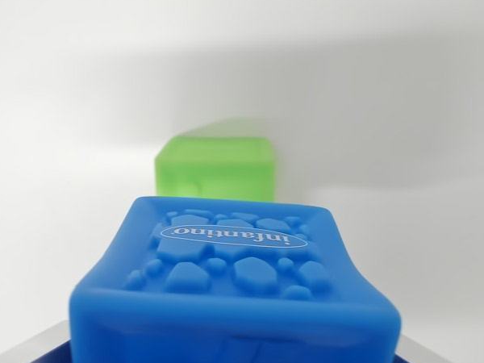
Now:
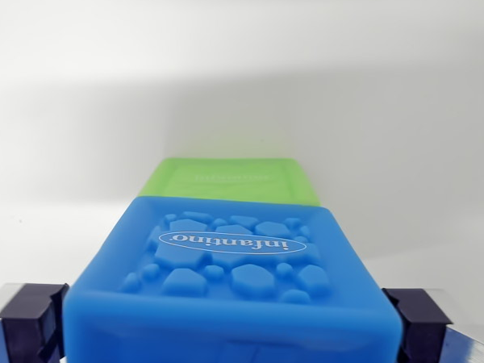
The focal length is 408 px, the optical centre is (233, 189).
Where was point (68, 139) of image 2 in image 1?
[105, 123]
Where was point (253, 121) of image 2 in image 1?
[237, 110]
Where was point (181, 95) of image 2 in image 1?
[185, 92]
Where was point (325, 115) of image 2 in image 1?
[288, 106]
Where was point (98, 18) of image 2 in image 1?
[128, 38]
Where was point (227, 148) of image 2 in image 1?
[218, 129]
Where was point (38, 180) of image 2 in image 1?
[82, 152]
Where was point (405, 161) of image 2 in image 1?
[346, 140]
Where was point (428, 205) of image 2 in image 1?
[364, 172]
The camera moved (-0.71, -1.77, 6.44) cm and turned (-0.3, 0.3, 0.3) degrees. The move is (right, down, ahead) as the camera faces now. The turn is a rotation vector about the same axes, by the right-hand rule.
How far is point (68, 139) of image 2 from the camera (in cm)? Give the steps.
In image 1: (105, 123)
Lens distortion: small
Corrected for the turn = (105, 123) rotated by (0.3, -0.3, -0.3) degrees = (102, 121)
Shift in x = 102 − 68 = 34 px
Pixels from centre = 102 − 233 = -131 px
Depth = (focal length × move right − pixels from centre × move ahead) ÷ shift = (408 × (-0.71) − (-131) × 6.44) ÷ 34 = (-289.68 − (-843.64)) ÷ 34 = 553.96 ÷ 34 = 16.3 cm
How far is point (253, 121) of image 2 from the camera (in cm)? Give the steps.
In image 1: (237, 110)
Lens distortion: small
Corrected for the turn = (237, 110) rotated by (0.3, -0.3, -0.3) degrees = (234, 108)
Shift in x = 234 − 253 = -19 px
Pixels from centre = 234 − 233 = 1 px
Depth = (focal length × move right − pixels from centre × move ahead) ÷ shift = (408 × (-0.71) − 1 × 6.44) ÷ (-19) = (-289.68 − 6.44) ÷ (-19) = -296.12 ÷ (-19) = 15.6 cm
